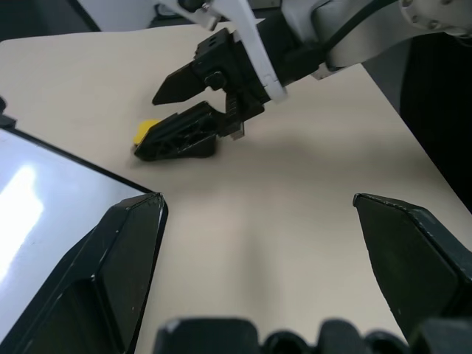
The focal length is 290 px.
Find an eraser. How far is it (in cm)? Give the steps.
Location: (143, 131)
Edges: (133, 141), (152, 120)
Apparent span = sqrt((152 - 133)**2 + (141 - 120)**2) = 28 px
True span ~ 2.6 cm
Depth = focal length * true span / apparent span = 290 * 2.6 / 28 = 26.9 cm
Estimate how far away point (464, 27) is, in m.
0.18
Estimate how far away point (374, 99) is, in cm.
32.3
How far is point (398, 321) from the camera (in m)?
0.08
